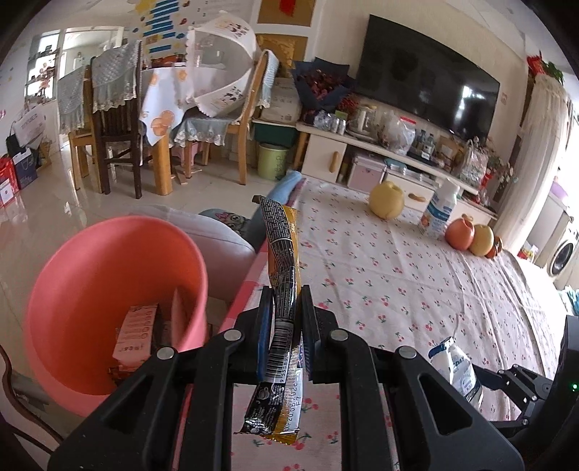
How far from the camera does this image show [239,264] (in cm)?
29.3

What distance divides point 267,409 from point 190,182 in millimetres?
1524

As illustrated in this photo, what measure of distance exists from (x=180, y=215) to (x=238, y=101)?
112.5 cm

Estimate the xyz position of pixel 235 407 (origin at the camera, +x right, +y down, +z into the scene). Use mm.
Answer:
(-42, 139, 138)

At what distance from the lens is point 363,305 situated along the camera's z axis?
0.25 metres

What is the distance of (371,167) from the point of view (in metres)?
1.30

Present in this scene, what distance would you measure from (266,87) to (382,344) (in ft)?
4.62

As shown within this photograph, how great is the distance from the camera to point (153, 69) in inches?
28.64

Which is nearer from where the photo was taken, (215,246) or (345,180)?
(215,246)

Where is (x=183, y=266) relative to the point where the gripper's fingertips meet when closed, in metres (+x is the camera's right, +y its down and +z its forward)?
(-0.111, -0.002, 0.091)

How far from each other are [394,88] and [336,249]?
1.53 metres

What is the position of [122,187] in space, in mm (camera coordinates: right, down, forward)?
(-1156, -346, 1225)

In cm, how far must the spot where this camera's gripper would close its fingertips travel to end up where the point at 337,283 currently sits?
16.0

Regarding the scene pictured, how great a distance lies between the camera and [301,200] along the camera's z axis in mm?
435

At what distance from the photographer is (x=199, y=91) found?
0.93 m

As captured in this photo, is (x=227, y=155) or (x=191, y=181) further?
(x=227, y=155)

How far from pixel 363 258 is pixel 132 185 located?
1.56m

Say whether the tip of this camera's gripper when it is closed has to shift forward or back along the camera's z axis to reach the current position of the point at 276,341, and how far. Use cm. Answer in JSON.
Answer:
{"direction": "back", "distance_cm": 3.4}

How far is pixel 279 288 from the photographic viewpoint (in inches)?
4.32

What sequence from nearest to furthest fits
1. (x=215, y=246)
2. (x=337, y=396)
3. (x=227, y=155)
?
(x=337, y=396) → (x=215, y=246) → (x=227, y=155)

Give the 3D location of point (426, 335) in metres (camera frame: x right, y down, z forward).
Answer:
(0.179, 0.125, 0.220)

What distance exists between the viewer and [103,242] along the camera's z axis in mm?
205

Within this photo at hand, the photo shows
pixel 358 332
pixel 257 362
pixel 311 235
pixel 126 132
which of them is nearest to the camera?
pixel 257 362

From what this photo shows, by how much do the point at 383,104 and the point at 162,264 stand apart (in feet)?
5.51

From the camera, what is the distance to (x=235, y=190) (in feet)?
4.54

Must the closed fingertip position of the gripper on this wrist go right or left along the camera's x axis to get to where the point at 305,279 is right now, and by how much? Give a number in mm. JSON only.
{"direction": "right", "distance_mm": 24}

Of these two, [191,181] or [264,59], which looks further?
[191,181]
